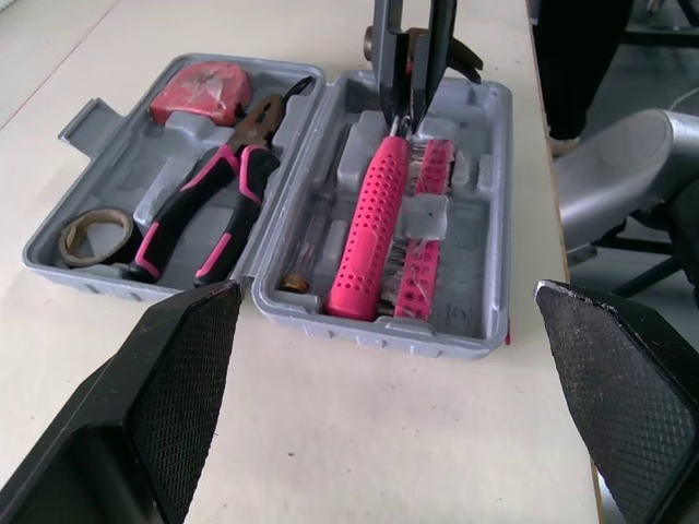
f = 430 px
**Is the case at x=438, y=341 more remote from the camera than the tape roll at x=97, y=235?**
no

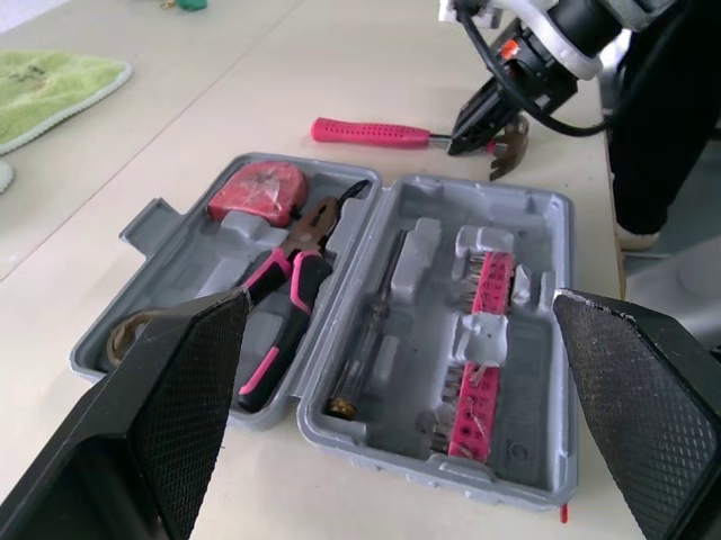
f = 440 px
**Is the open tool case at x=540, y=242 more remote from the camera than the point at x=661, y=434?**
yes

